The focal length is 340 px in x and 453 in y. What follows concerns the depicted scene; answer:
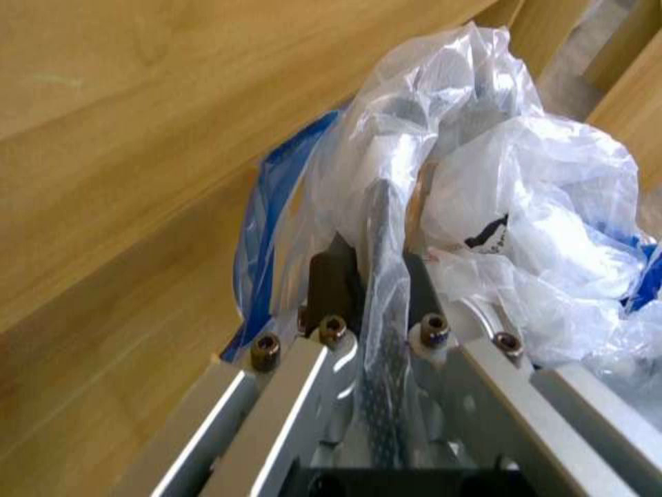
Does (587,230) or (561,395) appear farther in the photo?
(587,230)

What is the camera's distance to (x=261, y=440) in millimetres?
69

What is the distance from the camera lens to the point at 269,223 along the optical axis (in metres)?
0.175

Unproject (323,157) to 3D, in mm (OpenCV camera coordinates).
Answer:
(-3, -33, 157)

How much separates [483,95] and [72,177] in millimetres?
180

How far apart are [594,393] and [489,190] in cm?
10.7

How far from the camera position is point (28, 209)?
10.2cm

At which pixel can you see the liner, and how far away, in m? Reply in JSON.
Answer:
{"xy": [525, 208], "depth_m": 0.169}

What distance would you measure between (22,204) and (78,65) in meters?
0.037

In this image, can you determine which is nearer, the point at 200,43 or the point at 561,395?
the point at 561,395

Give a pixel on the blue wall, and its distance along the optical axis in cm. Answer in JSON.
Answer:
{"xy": [266, 228], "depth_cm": 17.6}

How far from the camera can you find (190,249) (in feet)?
1.483

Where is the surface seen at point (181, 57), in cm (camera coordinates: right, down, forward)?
(-5.1, -5.0, 11.5)

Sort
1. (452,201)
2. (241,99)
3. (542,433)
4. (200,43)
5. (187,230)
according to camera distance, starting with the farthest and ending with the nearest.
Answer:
(187,230) > (452,201) > (241,99) > (200,43) > (542,433)

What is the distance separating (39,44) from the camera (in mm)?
85

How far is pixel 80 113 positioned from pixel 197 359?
0.331 m

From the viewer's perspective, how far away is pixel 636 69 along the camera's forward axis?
34.35 inches

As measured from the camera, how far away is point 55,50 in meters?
0.088

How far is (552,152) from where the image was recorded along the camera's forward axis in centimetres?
17.5
